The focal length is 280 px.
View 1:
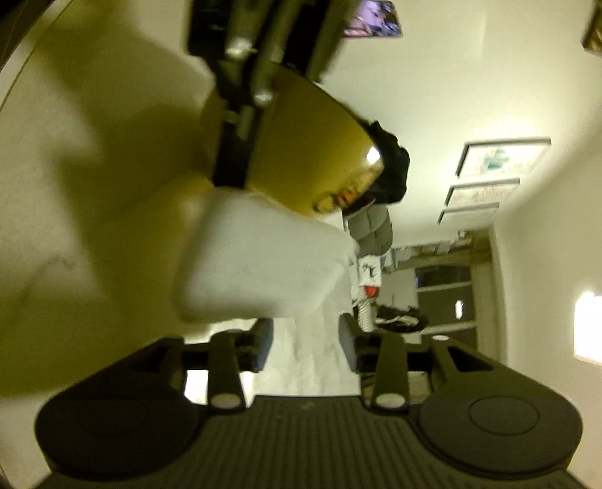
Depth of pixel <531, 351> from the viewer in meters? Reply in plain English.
Close to 2.60 m.

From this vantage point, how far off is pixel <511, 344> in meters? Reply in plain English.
2.99 m, roughly.

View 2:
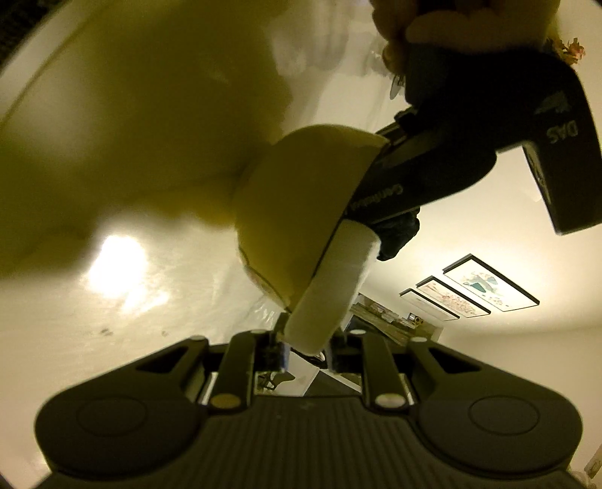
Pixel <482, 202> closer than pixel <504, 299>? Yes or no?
yes

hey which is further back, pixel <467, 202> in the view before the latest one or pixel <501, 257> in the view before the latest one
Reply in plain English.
Pixel <501, 257> in the view before the latest one, I'd say.

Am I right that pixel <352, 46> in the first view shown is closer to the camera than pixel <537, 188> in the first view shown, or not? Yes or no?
yes

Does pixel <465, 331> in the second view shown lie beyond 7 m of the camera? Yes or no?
no

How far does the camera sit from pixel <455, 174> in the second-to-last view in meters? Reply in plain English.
Pixel <455, 174> in the second-to-last view sits about 1.94 m away.

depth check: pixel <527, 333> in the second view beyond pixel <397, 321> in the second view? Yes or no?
no

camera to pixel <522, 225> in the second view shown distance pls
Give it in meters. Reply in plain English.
Approximately 1.12 m.

